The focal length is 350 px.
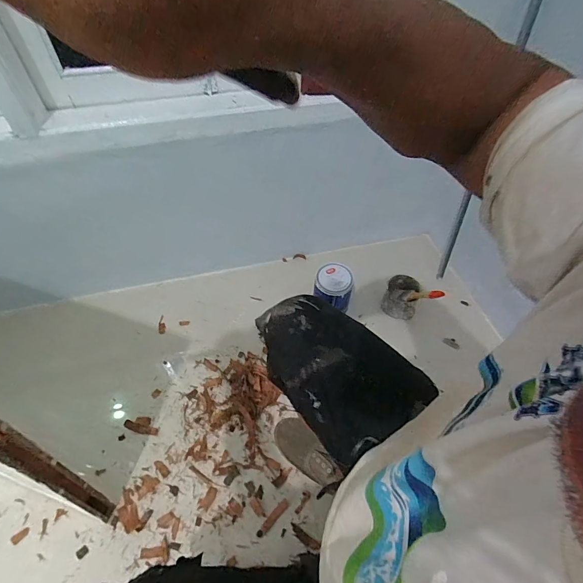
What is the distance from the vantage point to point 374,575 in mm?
255

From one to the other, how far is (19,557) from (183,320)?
60.0cm

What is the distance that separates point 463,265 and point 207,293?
79.7cm

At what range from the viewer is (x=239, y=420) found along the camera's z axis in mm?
864

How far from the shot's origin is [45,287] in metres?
1.028

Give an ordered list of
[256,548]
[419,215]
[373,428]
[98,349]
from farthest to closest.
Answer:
[419,215] > [98,349] > [256,548] > [373,428]

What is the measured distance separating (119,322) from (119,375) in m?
0.174

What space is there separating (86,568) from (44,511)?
153mm

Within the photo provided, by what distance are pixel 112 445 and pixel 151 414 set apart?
0.341 feet

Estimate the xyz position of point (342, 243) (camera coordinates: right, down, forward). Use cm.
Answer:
(18.4, -17.4, 128.8)

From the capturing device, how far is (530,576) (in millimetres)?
149

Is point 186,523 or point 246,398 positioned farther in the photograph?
point 246,398

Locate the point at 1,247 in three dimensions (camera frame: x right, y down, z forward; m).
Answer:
(-0.740, -0.111, 0.915)

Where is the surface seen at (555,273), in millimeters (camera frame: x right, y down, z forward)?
(173, -12, 230)

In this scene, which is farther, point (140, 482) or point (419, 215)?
point (419, 215)

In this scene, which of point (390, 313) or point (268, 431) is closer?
point (268, 431)

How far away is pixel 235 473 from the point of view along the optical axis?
79.4cm

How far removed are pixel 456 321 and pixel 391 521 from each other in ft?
2.876

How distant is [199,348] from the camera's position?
0.985 metres

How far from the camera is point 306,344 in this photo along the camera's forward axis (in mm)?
516

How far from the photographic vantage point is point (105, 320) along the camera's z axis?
3.348 feet

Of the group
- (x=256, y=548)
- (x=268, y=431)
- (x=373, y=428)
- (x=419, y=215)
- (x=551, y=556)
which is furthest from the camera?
(x=419, y=215)

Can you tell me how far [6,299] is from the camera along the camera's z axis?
100.3 cm
